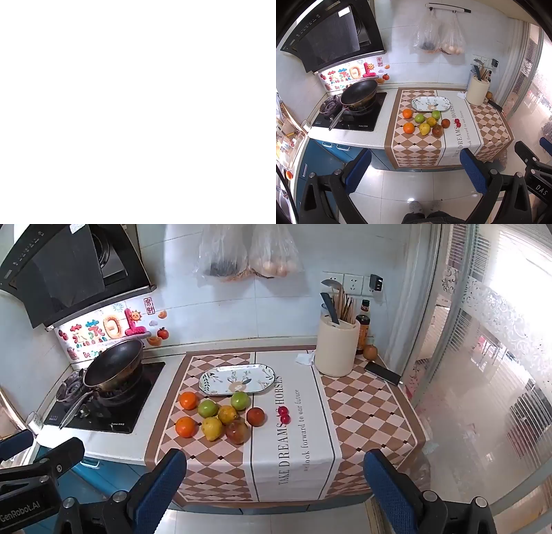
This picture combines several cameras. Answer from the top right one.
does the empty plate at column 431, row 104 sit closer to the lens than the kitchen bench at column 372, row 138 does
Reply YES or NO.

NO

camera-to-pixel column 489, row 59 minus camera-to-fruits at column 424, row 129? Reply in plain English.

Looks like 3.9 in.

camera to pixel column 380, row 80 distance pls
Reply in plain English.

I'd estimate 35.4 in.

